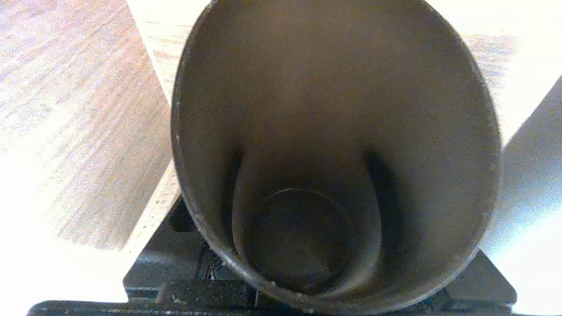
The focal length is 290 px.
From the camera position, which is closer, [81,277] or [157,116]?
[81,277]

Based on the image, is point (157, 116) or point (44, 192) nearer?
point (44, 192)

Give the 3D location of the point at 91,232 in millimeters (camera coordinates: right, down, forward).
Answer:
(-102, 37, 152)

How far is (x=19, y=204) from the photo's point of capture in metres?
0.112

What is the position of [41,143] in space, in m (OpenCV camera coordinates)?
(-0.101, -0.009, 0.118)

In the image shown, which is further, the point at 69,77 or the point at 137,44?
the point at 137,44

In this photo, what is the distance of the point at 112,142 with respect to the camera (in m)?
0.158

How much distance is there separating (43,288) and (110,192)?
0.175ft

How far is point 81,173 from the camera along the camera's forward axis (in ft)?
0.457

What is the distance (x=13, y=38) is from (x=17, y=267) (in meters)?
0.090

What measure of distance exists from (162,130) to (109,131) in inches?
2.02

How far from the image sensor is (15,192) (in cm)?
11.0

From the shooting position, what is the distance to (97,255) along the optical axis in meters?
0.159

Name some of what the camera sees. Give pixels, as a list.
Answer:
- dark cup (307,145)

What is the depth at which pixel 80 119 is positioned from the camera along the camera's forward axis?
0.441ft

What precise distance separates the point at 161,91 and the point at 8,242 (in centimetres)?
12.1

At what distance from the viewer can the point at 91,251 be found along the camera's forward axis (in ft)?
0.505

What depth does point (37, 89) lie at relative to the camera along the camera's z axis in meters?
0.113
